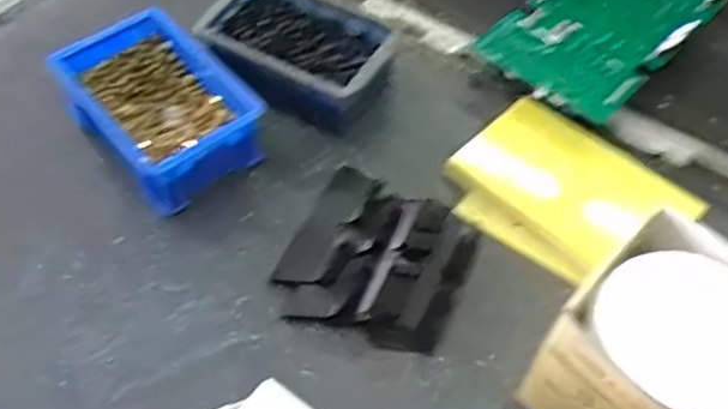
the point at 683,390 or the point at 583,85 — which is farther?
the point at 583,85

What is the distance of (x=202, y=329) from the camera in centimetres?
49.6

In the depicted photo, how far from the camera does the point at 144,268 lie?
1.716ft

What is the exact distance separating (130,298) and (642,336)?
33.0 centimetres

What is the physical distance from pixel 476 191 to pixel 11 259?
1.131 feet

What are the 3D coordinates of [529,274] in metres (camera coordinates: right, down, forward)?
(0.118, 0.050, 0.530)

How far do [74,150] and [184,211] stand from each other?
0.106 meters

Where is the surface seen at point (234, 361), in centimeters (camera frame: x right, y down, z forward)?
(-8.4, 10.2, 48.0)

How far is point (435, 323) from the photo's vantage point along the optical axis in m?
0.497

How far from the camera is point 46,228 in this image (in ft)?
1.771

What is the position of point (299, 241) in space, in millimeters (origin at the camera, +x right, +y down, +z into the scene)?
(-47, 27, 536)

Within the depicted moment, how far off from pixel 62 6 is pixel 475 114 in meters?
0.406

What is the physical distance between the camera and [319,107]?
1.915 ft

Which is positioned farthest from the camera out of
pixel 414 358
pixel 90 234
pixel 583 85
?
pixel 583 85

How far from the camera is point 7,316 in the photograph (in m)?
0.502

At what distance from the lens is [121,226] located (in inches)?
21.33

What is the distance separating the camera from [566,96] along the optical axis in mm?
595

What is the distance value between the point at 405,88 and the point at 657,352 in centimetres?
34.8

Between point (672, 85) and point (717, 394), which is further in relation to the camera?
point (672, 85)

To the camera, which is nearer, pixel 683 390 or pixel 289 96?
pixel 683 390

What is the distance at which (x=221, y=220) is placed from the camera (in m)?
0.547

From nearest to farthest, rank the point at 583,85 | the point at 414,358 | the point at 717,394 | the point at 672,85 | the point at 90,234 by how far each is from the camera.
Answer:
the point at 717,394, the point at 414,358, the point at 90,234, the point at 583,85, the point at 672,85

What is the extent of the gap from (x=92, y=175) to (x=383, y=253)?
23.2 centimetres
